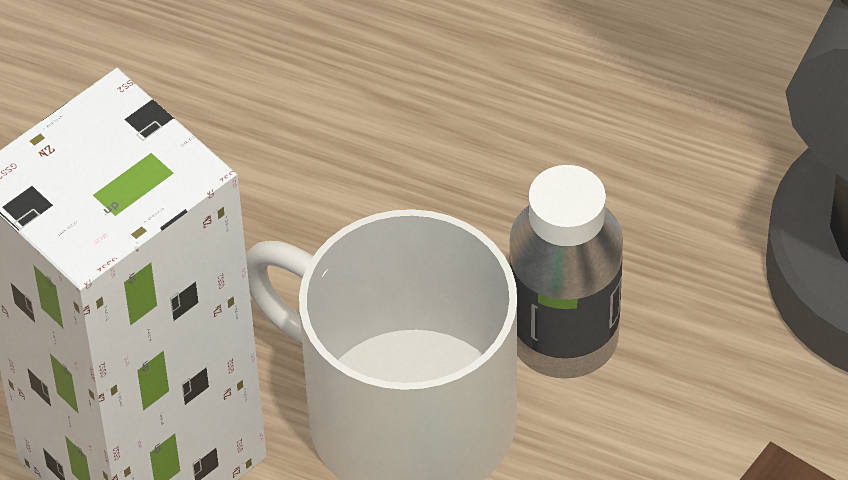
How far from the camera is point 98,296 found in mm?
1308

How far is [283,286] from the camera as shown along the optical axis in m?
1.530

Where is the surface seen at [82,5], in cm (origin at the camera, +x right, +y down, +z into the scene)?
(-15.1, -10.3, 162.0)

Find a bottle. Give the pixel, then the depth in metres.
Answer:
(566, 274), 1.444 metres

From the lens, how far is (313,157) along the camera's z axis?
1.569 metres

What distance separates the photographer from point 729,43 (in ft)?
5.250

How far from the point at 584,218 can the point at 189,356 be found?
0.166 meters

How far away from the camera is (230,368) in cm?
141.2

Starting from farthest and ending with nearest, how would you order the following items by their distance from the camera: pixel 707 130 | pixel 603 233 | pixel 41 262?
pixel 707 130 → pixel 603 233 → pixel 41 262

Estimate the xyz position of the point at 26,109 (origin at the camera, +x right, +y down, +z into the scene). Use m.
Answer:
(-0.172, -0.056, 1.587)

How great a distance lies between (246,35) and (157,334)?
28.3cm

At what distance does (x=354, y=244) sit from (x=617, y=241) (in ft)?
0.342

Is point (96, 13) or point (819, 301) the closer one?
point (819, 301)

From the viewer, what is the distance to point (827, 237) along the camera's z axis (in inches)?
58.91

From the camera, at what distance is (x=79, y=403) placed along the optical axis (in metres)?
1.375

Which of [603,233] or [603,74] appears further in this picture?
[603,74]

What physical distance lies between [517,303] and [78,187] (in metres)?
0.229

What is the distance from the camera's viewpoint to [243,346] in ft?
4.621
